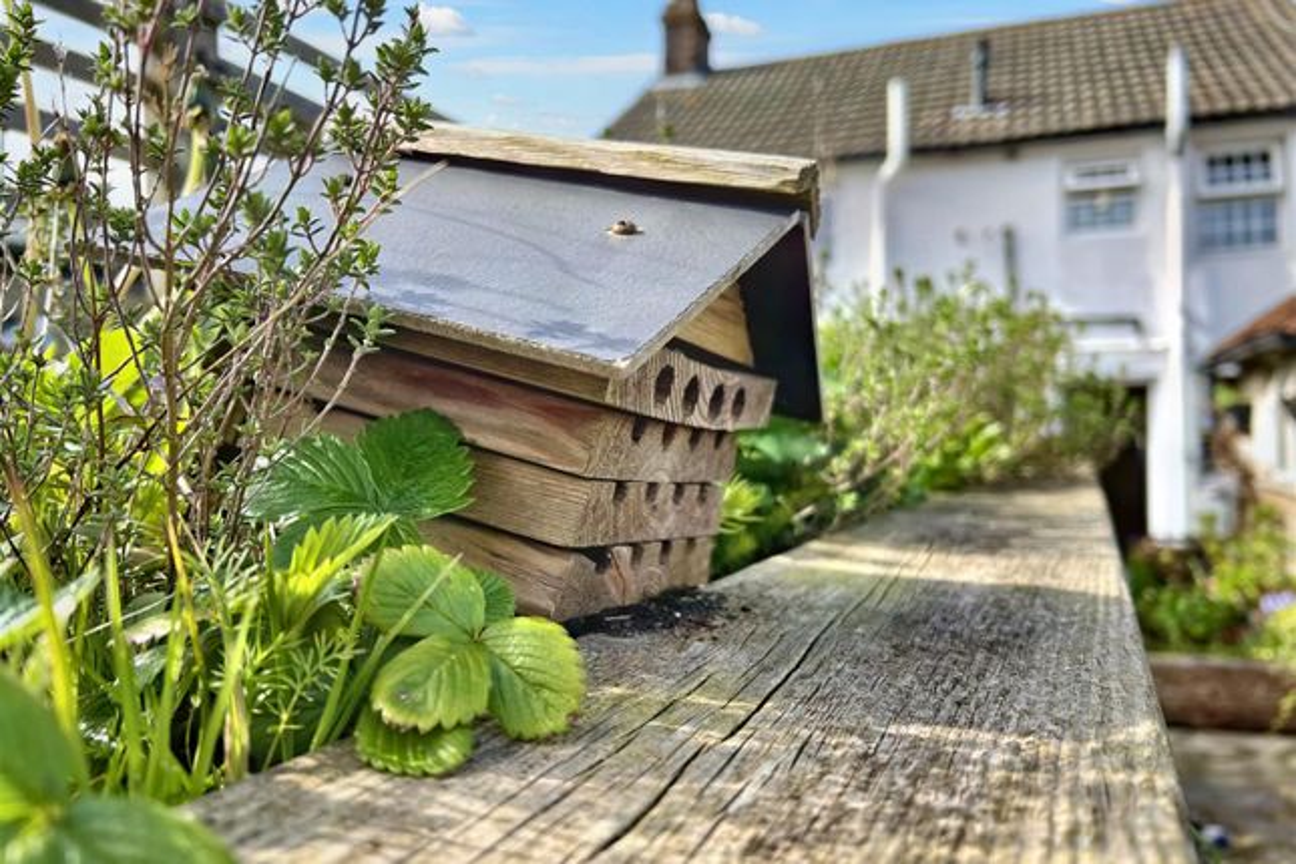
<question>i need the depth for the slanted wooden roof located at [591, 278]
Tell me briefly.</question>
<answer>It's about 66.4 cm away.</answer>
